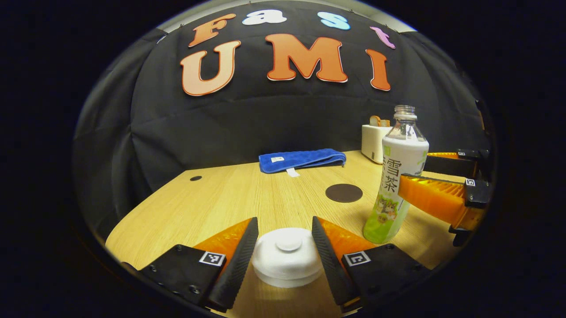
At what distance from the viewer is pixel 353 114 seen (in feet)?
1.929

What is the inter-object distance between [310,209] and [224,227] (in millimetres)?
193

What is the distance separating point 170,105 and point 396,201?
86.2 centimetres

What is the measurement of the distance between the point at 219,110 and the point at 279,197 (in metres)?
0.495

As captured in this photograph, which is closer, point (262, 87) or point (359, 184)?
point (359, 184)

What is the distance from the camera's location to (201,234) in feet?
0.708

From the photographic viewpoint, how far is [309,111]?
58.4cm

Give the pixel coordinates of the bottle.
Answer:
[395, 185]

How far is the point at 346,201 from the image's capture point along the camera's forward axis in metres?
0.301

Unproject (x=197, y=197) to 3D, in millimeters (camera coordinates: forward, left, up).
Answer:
(379, 272, -129)

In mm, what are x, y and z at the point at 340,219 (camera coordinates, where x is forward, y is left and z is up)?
(243, -113, -131)

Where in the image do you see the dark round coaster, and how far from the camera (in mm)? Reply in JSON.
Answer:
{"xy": [344, 193], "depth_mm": 336}

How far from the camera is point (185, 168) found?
2.069ft

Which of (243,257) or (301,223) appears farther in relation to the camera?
(301,223)

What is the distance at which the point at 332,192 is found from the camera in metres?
0.353

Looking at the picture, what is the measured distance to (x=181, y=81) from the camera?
446 millimetres

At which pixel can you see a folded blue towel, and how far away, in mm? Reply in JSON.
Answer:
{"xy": [303, 160], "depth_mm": 586}

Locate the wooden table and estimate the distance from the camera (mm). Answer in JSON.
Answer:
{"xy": [230, 199], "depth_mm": 371}

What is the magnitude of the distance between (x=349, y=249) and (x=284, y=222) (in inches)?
8.22

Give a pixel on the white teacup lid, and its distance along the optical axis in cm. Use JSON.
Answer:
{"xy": [287, 258], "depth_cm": 10.3}

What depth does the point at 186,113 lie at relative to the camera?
1.704 ft

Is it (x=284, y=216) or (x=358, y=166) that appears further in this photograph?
(x=358, y=166)
